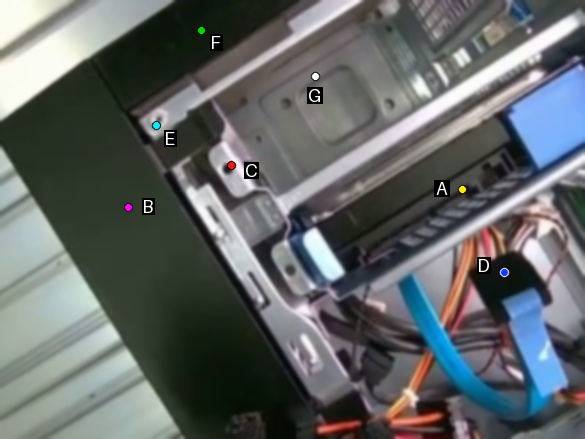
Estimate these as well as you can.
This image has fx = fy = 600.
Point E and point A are 9.4 centimetres apart.
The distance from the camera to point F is 16.1 centimetres.
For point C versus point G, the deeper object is point G.
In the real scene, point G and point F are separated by 17.5 centimetres, point to point.
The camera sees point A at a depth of 18.5 centimetres.
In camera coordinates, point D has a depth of 14.4 centimetres.
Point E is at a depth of 16.8 centimetres.
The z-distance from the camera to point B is 16.4 centimetres.
